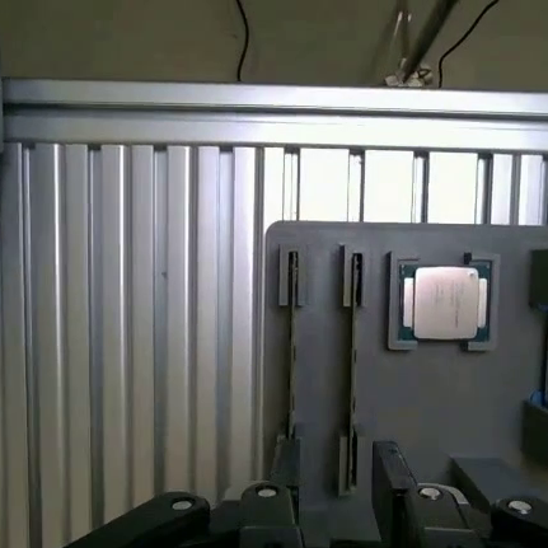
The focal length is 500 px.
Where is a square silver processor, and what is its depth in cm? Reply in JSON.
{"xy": [450, 299], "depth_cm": 29.0}
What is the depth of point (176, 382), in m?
0.312
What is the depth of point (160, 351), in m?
0.313
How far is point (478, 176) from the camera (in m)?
0.310
